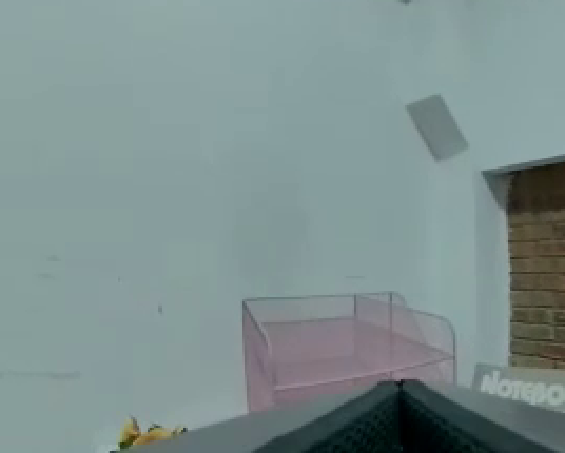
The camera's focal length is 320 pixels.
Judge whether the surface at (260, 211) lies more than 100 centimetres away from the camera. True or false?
False
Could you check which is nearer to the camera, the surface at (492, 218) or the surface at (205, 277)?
The surface at (205, 277)
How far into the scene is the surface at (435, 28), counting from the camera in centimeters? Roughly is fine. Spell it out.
Eighty-eight centimetres
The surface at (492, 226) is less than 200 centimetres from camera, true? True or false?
True
